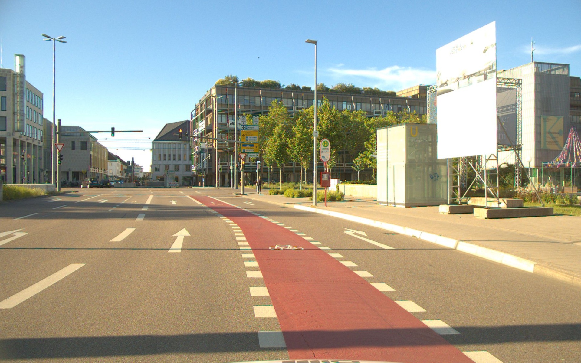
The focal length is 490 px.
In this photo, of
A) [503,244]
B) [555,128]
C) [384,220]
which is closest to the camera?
[503,244]

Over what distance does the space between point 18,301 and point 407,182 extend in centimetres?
2143

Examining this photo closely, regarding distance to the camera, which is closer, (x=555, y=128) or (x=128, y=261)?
(x=128, y=261)

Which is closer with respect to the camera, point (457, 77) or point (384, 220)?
point (384, 220)

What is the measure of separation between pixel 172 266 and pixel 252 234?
16.6 feet

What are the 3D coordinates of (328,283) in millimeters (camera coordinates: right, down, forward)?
(498, 1492, 7256)

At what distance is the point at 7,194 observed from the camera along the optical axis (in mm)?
25757

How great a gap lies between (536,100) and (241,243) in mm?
50490

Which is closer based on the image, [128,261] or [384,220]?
[128,261]

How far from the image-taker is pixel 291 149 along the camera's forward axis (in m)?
40.7

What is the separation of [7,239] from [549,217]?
1713 centimetres

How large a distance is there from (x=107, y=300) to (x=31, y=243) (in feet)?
19.4

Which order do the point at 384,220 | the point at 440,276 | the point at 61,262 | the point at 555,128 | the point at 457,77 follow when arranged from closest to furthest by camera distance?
the point at 440,276 < the point at 61,262 < the point at 384,220 < the point at 457,77 < the point at 555,128

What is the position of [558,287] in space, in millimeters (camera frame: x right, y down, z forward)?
(3924, 1551, 7274)

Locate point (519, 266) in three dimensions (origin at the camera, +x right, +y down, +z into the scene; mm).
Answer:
(4189, 1565, 9144)

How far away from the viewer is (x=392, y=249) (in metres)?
11.1

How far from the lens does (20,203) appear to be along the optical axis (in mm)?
26023

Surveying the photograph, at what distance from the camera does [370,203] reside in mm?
29116

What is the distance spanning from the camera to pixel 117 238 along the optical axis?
12.1 meters

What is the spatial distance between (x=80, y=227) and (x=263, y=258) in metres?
7.51

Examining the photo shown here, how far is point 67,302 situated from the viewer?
5.87 m

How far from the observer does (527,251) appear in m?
9.72

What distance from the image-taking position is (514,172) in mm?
39672
